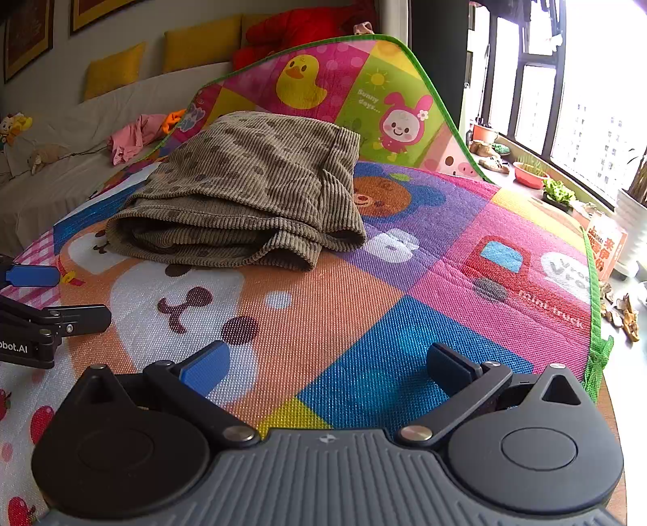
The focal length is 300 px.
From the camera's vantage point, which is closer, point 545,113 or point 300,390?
point 300,390

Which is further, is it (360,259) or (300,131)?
(300,131)

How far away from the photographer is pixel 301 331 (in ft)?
0.548

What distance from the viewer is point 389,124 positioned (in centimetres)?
52.6

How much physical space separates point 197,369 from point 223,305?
8.8 centimetres

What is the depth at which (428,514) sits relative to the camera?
0.113ft

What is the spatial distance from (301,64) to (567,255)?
562 mm

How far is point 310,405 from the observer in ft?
0.431

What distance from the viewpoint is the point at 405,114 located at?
0.510 meters

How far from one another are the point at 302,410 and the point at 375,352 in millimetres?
51

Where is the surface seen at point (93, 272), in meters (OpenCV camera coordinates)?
(-0.205, -0.001, 0.205)

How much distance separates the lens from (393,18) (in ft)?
2.204

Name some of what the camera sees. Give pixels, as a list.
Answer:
- white sofa [72, 161]

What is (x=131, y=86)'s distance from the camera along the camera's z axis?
982 mm

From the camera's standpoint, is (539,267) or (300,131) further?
(300,131)

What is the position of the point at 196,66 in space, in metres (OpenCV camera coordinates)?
(-0.588, -0.928, 1.014)

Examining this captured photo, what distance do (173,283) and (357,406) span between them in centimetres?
15.1

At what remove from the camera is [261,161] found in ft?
0.809
